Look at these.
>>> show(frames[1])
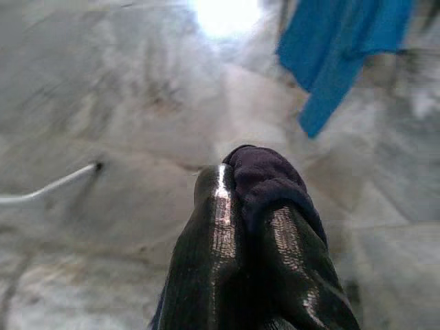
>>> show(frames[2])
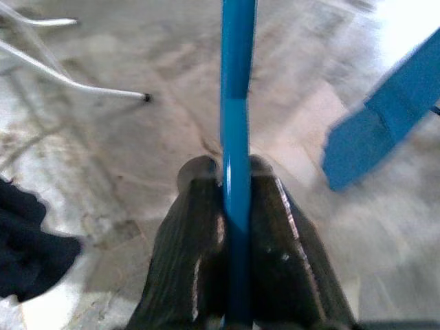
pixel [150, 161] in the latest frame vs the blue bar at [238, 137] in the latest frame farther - Pixel [150, 161] in the latest frame
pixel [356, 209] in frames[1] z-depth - 81.1 cm
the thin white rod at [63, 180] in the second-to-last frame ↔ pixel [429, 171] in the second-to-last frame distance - 109.0 cm
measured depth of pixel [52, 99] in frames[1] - 97.0 cm
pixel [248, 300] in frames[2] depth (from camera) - 6.2 cm
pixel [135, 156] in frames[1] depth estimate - 86.4 cm
